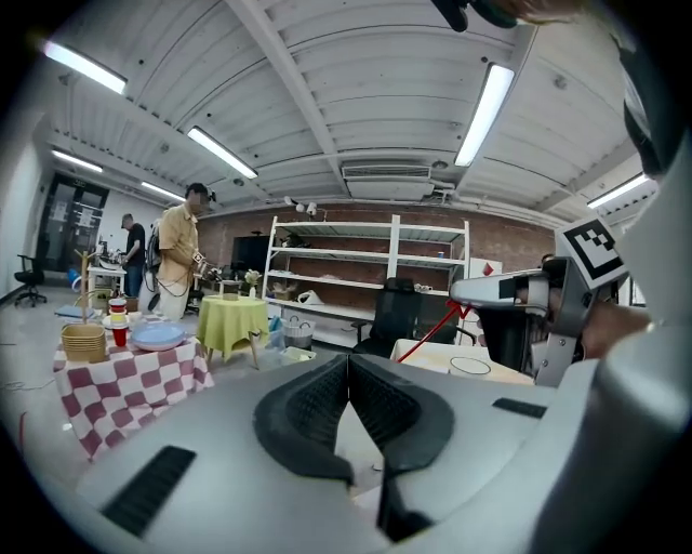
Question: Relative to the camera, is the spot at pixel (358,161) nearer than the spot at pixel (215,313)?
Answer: no

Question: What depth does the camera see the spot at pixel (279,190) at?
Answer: 10.9 ft

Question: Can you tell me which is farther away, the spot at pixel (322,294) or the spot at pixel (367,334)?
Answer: the spot at pixel (322,294)

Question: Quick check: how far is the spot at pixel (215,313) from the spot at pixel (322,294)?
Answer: 6.5 ft

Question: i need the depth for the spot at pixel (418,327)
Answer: 5.3 ft

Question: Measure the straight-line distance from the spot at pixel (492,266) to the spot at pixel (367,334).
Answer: 6.8 ft

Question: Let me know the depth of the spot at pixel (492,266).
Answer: 5.8 ft

